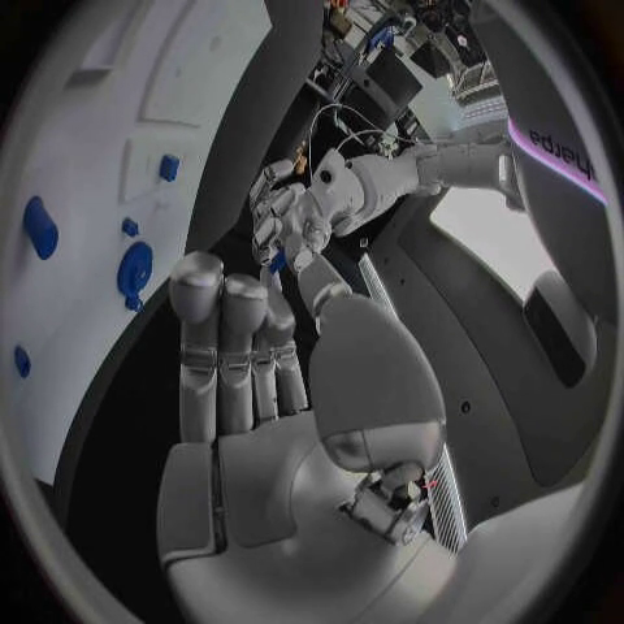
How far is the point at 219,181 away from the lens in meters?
0.32

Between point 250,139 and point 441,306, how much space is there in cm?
198.4

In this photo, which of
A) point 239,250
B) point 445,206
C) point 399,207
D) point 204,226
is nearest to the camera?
point 204,226

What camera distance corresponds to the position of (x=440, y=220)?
5.569 feet

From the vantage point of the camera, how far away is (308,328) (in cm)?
122.6

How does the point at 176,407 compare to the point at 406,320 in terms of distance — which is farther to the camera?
the point at 406,320

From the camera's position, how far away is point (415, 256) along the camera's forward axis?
6.524 ft

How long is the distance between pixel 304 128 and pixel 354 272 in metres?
2.01

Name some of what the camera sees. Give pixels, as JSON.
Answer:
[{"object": "blue disc", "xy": [134, 273]}]

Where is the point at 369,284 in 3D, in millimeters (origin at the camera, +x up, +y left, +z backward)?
(363, -1047, -2779)

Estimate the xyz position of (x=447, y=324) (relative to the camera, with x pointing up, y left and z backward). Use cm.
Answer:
(-10.6, -141.3, -141.3)

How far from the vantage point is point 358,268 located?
120.18 inches

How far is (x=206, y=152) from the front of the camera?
202 millimetres

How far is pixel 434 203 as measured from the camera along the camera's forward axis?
1800mm

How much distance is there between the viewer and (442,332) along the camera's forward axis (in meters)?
1.45

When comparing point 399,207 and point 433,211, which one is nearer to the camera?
point 433,211

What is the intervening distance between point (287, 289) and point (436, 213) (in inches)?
81.66

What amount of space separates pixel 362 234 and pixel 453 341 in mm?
2070
